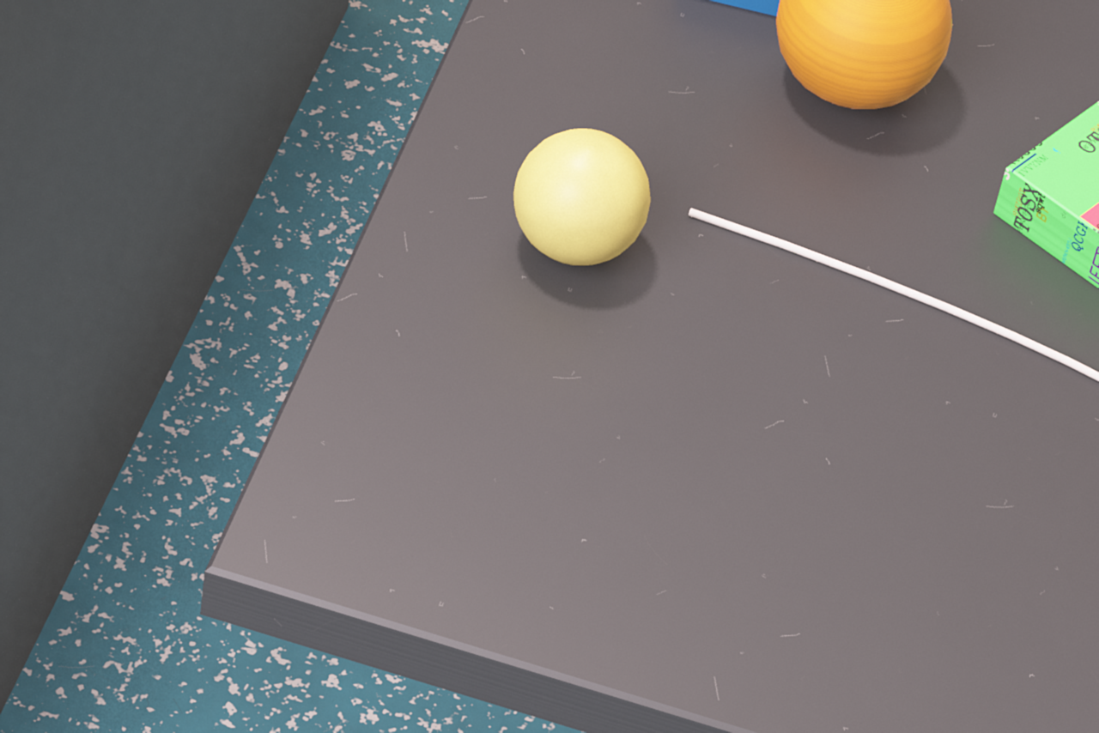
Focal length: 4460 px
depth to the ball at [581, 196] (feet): 6
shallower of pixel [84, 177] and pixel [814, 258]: pixel [814, 258]
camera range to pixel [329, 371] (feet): 6
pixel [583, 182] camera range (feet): 6
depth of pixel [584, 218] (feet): 6
